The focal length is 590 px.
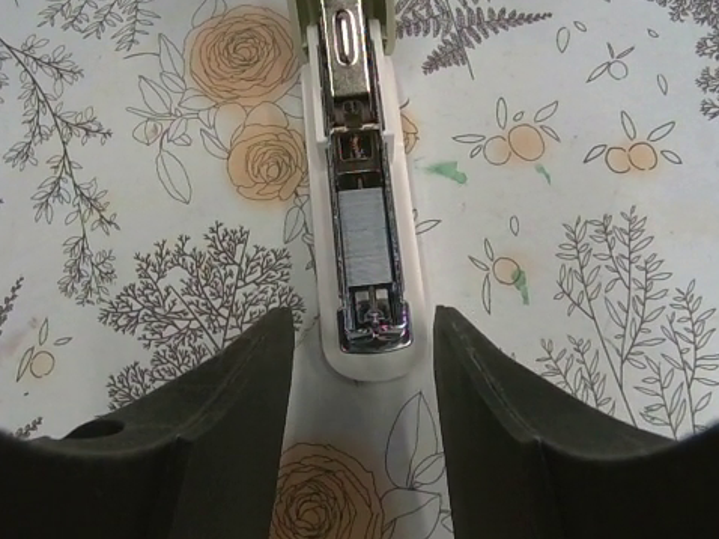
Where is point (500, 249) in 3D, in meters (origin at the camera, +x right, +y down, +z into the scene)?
(0.042, -0.006, 0.177)

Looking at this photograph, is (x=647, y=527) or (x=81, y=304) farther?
(x=81, y=304)

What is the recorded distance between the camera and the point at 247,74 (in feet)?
0.64

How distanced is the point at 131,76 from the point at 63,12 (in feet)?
0.12

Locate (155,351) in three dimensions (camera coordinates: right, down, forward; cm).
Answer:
(-5.9, 2.4, 17.4)

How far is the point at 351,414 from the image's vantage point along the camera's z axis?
0.17 metres

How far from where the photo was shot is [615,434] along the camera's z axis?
0.240 ft

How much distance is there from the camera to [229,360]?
0.11m

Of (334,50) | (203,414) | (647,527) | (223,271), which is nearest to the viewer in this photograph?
(647,527)

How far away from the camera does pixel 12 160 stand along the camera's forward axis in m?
0.19

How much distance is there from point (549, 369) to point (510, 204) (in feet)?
0.17

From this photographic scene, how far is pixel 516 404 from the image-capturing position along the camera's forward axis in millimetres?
86

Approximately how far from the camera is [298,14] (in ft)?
0.53

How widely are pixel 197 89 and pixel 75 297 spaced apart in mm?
77

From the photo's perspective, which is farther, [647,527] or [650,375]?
[650,375]

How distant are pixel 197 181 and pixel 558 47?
12.7cm

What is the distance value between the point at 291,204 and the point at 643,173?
4.33 inches

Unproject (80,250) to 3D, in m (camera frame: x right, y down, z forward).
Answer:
(-0.086, -0.006, 0.183)

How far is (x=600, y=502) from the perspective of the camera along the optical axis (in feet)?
0.16

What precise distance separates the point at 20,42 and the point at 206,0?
0.07m

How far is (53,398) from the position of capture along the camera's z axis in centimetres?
17.2

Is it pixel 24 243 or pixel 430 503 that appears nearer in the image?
pixel 430 503

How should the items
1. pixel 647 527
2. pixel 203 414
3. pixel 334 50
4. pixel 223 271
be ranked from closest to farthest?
1. pixel 647 527
2. pixel 203 414
3. pixel 334 50
4. pixel 223 271
